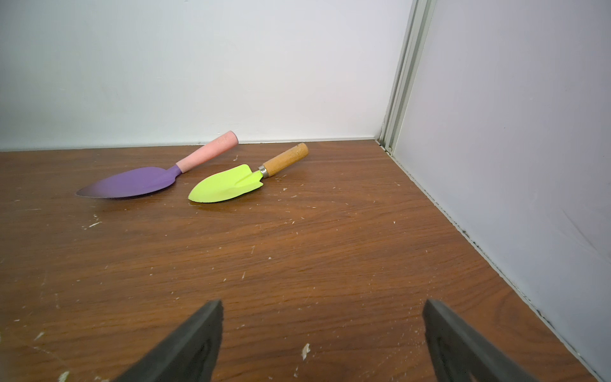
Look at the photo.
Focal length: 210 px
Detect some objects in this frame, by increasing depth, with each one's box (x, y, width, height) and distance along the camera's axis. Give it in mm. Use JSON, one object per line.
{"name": "purple garden trowel", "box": [76, 131, 162, 67], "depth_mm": 322}
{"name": "green garden trowel", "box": [188, 143, 121, 60], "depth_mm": 325}

